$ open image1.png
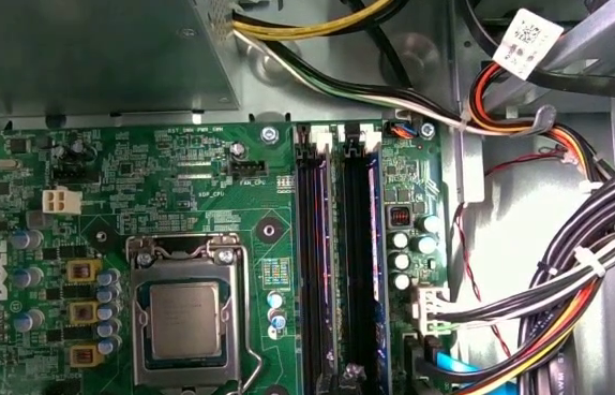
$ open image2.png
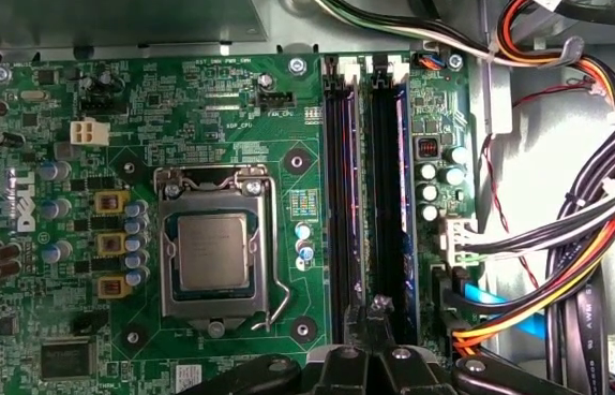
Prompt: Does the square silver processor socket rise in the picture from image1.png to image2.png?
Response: Yes.

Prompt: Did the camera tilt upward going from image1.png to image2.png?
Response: No.

